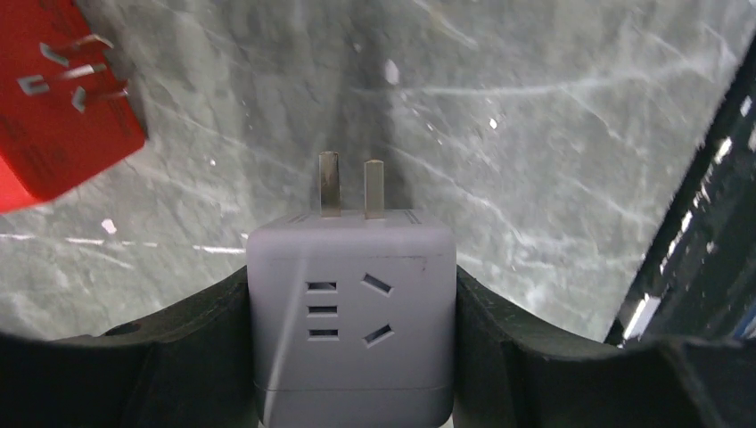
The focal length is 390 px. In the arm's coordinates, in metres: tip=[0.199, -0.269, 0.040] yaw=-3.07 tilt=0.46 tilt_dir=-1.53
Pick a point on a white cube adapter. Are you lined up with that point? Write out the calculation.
White cube adapter: at (353, 269)
Spot straight below the gripper: (361, 261)
Gap right in the picture ≈ -0.001 m
Gap up in the picture ≈ 0.025 m (measured in the arm's xy plane; from this camera angle, the point appears below the landing spot)
Picture right, in the arm's axes = (cos(yaw), sin(yaw)) = (cos(-3.07), sin(-3.07)) = (-0.997, -0.072)
Picture up, in the arm's axes = (-sin(yaw), cos(yaw)) = (0.072, -0.997)
Move = gap right * picture right + gap up * picture up = -0.001 * (-0.997, -0.072) + 0.025 * (0.072, -0.997) = (0.003, -0.025) m
Goal = tip + move = (0.199, -0.269) + (0.003, -0.025) = (0.202, -0.294) m
Length of the move = sqrt(0.003^2 + (-0.025)^2) = 0.025 m
Lined up (within 0.02 m)? 0.025 >= 0.02, so no
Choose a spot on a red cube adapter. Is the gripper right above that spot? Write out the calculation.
Red cube adapter: at (71, 131)
Spot straight below the gripper: (361, 261)
Gap right in the picture ≈ -0.091 m
Gap up in the picture ≈ 0.052 m
Picture right, in the arm's axes = (cos(yaw), sin(yaw)) = (cos(-3.07), sin(-3.07)) = (-0.997, -0.072)
Picture up, in the arm's axes = (-sin(yaw), cos(yaw)) = (0.072, -0.997)
Move = gap right * picture right + gap up * picture up = -0.091 * (-0.997, -0.072) + 0.052 * (0.072, -0.997) = (0.094, -0.045) m
Goal = tip + move = (0.199, -0.269) + (0.094, -0.045) = (0.293, -0.314) m
Length of the move = sqrt(0.094^2 + (-0.045)^2) = 0.104 m
Lined up (within 0.02 m)? 0.104 >= 0.02, so no
